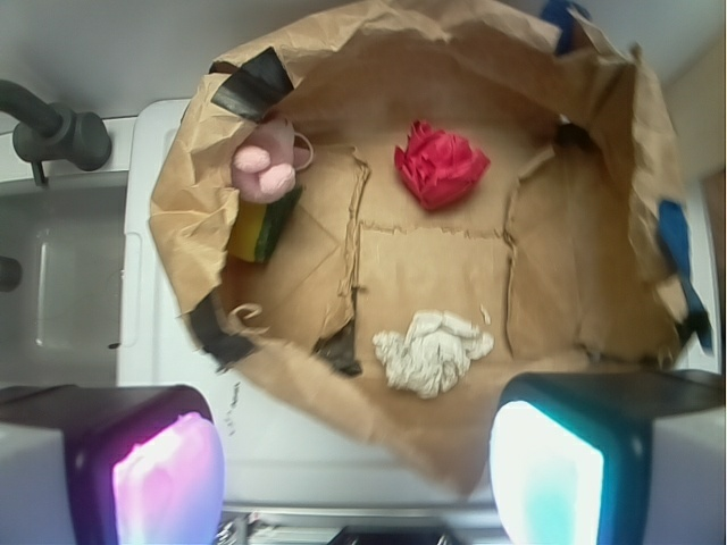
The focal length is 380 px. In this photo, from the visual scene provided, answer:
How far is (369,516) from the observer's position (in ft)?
0.800

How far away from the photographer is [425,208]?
10.25 inches

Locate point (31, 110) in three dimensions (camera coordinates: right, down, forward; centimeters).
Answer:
(-21.1, -11.2, 22.9)

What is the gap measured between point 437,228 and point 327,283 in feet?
0.279

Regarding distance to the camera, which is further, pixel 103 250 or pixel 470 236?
pixel 103 250

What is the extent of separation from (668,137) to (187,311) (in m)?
0.224

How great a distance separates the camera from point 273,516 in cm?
24.6

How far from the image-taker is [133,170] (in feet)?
0.904

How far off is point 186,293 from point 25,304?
11.88 inches

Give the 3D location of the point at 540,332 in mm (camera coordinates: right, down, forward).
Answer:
(129, 36, 245)

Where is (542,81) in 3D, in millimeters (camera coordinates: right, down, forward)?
(110, -111, 201)

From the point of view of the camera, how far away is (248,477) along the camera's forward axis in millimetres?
249

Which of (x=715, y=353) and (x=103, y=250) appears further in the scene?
(x=103, y=250)

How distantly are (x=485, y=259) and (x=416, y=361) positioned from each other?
9.4 cm

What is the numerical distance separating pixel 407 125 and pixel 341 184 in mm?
64

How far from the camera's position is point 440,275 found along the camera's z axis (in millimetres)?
255

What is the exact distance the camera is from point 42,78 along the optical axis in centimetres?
24.6

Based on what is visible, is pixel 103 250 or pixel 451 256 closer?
pixel 451 256

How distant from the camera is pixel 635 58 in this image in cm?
15.2

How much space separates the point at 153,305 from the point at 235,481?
0.134 metres

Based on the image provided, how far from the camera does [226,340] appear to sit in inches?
5.51
